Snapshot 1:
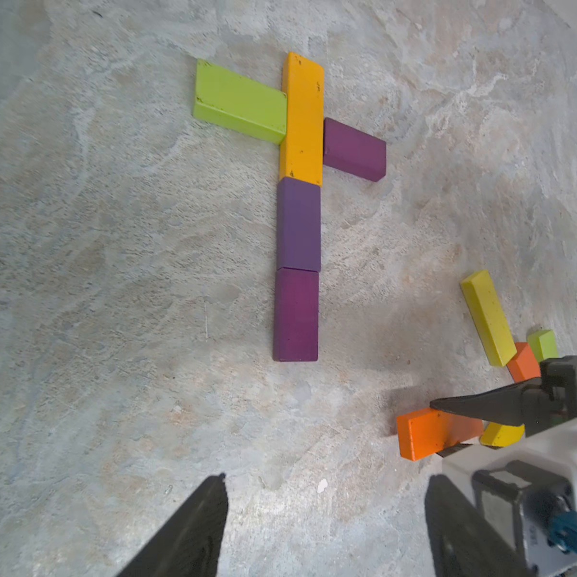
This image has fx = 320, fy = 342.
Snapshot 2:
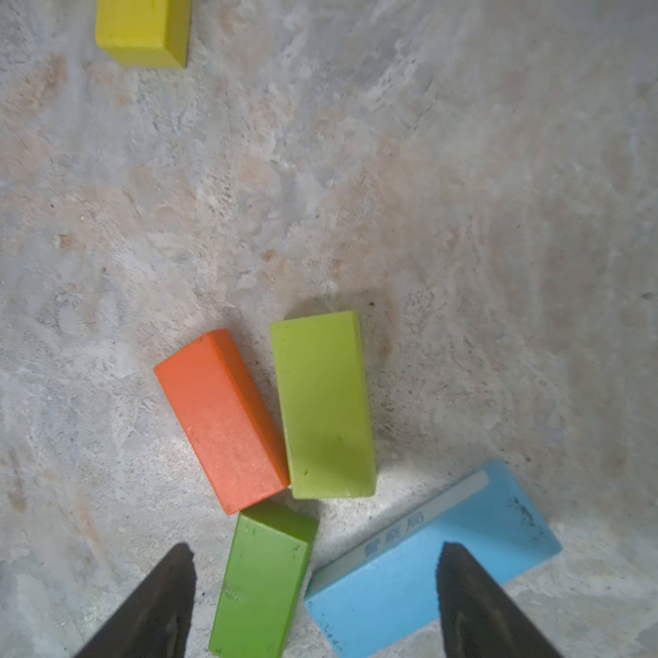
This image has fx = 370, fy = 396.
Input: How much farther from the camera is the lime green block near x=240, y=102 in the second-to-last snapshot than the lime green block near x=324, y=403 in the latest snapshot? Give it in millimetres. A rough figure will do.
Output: 81 millimeters
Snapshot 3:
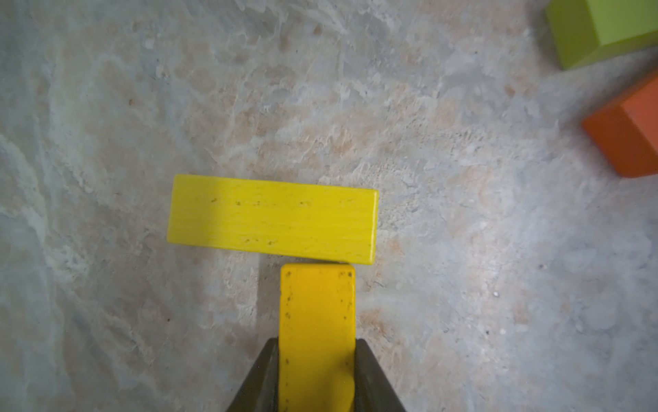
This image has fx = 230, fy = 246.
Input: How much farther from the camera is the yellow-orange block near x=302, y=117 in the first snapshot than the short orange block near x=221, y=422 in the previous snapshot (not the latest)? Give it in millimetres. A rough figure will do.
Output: 92 millimeters
